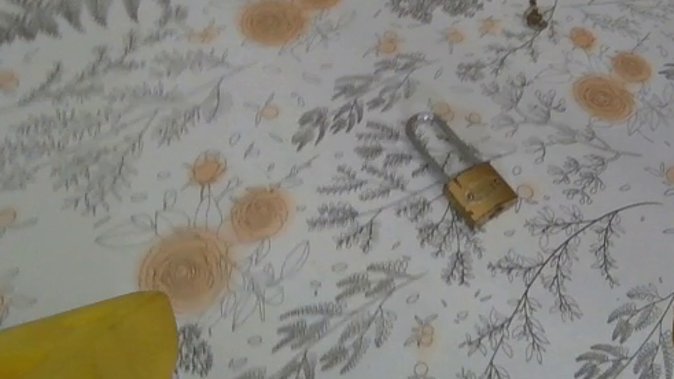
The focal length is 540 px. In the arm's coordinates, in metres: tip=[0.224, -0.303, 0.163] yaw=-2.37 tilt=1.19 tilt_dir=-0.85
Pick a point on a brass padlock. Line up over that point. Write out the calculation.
Brass padlock: pixel (478, 192)
Going straight down, the gripper lands: below the image
Gap right in the image ≈ 0.048 m
Gap up in the image ≈ 0.115 m
Image right, in the arm's axes = (cos(yaw), sin(yaw)) = (cos(-2.37), sin(-2.37)) = (-0.717, -0.697)
Image up, in the arm's axes = (-sin(yaw), cos(yaw)) = (0.697, -0.717)
Move = gap right × image right + gap up × image up = 0.048 × (-0.717, -0.697) + 0.115 × (0.697, -0.717) = (0.046, -0.116) m
Goal = tip + move = (0.224, -0.303) + (0.046, -0.116) = (0.270, -0.419) m
Length of the move = √(0.046² + (-0.116)²) = 0.125 m
Lined up before the move (within 0.02 m)? 0.125 ≥ 0.02, so no
